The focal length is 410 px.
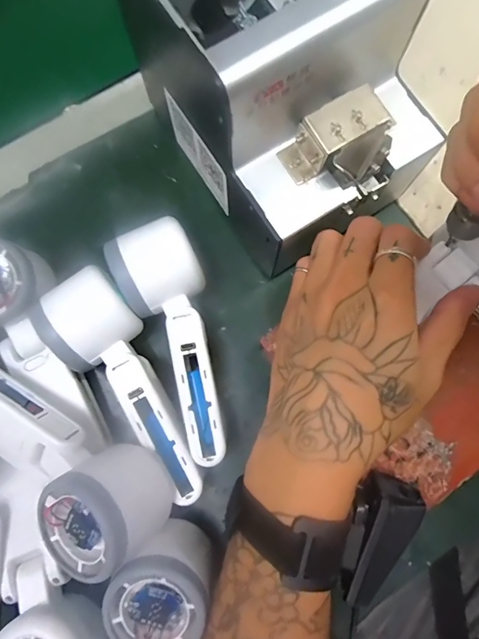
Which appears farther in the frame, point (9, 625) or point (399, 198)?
point (399, 198)

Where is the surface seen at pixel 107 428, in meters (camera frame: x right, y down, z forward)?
(-0.092, 0.076, 0.288)

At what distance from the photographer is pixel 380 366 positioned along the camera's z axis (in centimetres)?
20.0

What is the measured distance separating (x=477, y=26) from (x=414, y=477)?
37.4cm

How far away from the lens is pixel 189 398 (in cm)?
26.5

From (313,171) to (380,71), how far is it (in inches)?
3.20

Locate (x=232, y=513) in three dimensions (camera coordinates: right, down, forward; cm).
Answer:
(-0.4, 10.5, 22.2)

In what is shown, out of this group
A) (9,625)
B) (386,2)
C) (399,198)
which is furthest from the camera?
(399,198)

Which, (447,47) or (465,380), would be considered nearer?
(465,380)

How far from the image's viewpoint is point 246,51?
18.9cm

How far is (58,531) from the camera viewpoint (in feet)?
0.759

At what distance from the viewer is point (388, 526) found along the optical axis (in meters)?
0.220

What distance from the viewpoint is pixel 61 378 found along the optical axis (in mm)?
290

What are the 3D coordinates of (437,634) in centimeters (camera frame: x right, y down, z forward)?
(17.6, 28.0, 36.6)

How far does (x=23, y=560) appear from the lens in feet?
0.852

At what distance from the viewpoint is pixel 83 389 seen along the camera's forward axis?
290 millimetres

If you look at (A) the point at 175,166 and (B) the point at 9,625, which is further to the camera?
(A) the point at 175,166

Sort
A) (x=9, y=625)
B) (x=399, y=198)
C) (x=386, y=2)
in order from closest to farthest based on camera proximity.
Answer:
1. (x=386, y=2)
2. (x=9, y=625)
3. (x=399, y=198)

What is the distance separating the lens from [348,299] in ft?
0.690

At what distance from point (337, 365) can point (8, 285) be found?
0.216 metres

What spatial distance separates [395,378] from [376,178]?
131mm

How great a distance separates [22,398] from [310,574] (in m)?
0.195

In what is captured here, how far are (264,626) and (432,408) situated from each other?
156 millimetres
